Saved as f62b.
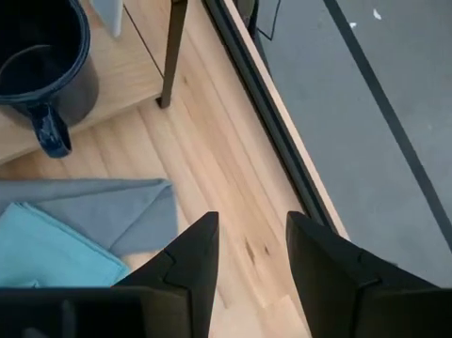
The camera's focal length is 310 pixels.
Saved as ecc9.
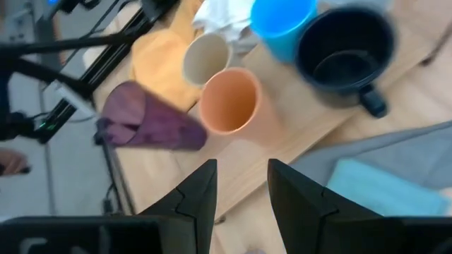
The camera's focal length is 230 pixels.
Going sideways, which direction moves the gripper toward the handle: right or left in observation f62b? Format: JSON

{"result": "left"}

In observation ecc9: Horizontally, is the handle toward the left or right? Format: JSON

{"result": "right"}

